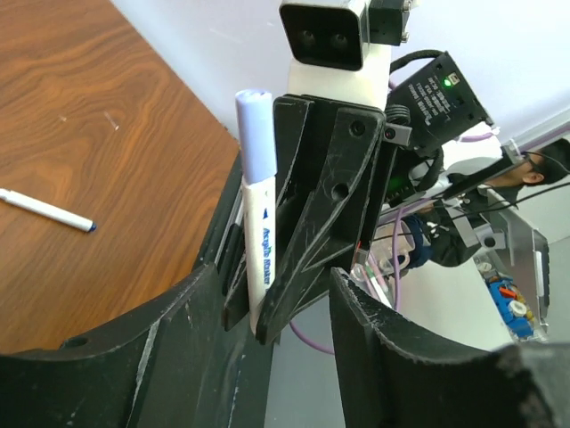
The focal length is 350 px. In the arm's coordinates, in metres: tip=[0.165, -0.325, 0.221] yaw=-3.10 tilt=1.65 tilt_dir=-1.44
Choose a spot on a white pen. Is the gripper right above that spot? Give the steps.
White pen: pixel (254, 104)
Where the gripper would land: (259, 281)
Offset right in the picture ≈ -0.058 m
Offset up in the picture ≈ 0.003 m
Picture right, in the arm's axes = (cos(yaw), sin(yaw)) = (cos(-3.10), sin(-3.10)) = (-0.999, -0.042)
Picture up, in the arm's axes = (-sin(yaw), cos(yaw)) = (0.042, -0.999)
Move = offset right × picture right + offset up × picture up = -0.058 × (-0.999, -0.042) + 0.003 × (0.042, -0.999) = (0.058, -0.001) m
Goal = tip + move = (0.165, -0.325) + (0.058, -0.001) = (0.223, -0.326) m
Length of the move = √(0.058² + (-0.001)²) = 0.058 m
Lined up (within 0.02 m)? 0.058 ≥ 0.02, so no
